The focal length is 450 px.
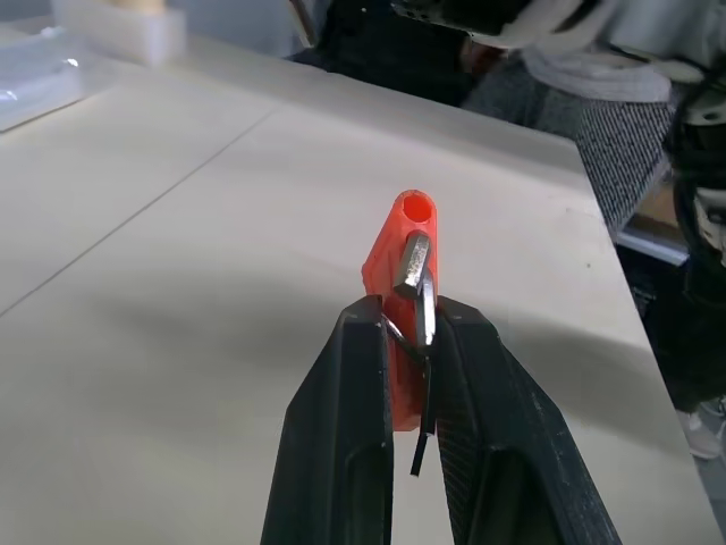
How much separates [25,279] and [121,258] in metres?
0.048

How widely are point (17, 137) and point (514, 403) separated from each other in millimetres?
427

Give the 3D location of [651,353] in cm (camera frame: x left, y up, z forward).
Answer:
(-19.1, -5.2, 29.3)

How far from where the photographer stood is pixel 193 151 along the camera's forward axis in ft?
1.261

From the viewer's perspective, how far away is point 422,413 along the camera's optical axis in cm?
7.8

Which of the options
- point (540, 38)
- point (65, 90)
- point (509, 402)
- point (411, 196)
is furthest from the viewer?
point (65, 90)

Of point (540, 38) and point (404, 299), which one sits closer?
point (404, 299)

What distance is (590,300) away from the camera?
33.0cm

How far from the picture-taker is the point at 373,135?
19.79 inches

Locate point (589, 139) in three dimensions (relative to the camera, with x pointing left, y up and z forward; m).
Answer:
(-0.362, 0.217, 0.711)

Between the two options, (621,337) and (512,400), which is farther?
(621,337)

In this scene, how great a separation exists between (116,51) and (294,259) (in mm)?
427

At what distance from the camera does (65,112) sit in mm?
393

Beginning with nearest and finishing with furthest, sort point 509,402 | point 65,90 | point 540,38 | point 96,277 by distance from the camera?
1. point 509,402
2. point 540,38
3. point 96,277
4. point 65,90

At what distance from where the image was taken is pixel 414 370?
8.4 centimetres

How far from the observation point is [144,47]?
0.523m

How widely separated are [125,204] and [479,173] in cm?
35.0

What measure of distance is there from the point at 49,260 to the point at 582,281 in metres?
0.364

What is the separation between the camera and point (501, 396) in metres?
0.064

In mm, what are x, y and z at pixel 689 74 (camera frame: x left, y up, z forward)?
(-144, 89, 195)

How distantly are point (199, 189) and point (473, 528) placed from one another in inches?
12.73

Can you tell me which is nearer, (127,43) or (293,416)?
(293,416)

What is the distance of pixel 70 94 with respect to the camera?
41.7 cm
